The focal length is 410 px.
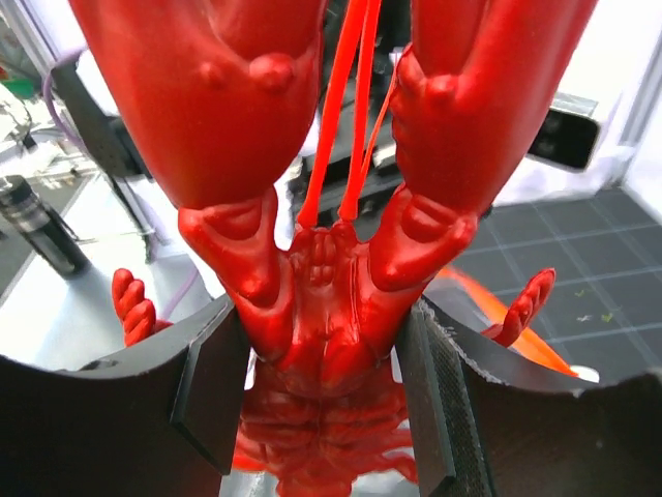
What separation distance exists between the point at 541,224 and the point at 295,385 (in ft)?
2.586

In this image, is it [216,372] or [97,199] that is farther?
[97,199]

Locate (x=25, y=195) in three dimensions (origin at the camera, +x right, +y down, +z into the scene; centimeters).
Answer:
(-55.5, -9.6, 72.3)

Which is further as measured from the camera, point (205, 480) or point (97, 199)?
point (97, 199)

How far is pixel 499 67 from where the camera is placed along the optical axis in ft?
0.239

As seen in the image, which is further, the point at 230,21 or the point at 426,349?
the point at 426,349

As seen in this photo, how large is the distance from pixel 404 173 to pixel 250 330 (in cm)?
6.1

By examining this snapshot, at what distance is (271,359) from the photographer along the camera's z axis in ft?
0.396

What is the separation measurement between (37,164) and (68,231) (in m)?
0.621

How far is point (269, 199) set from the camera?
0.099 m

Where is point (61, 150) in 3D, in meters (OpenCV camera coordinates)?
(-0.904, -0.325, 1.337)

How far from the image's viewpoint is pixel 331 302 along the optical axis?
0.392 ft

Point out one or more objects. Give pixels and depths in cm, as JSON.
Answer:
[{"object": "red food", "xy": [321, 310], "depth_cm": 11.9}]

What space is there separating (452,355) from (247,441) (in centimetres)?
9.9

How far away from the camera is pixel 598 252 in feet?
2.338

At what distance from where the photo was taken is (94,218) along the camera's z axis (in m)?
1.038

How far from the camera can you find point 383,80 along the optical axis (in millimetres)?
223

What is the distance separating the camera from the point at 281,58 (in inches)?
2.87
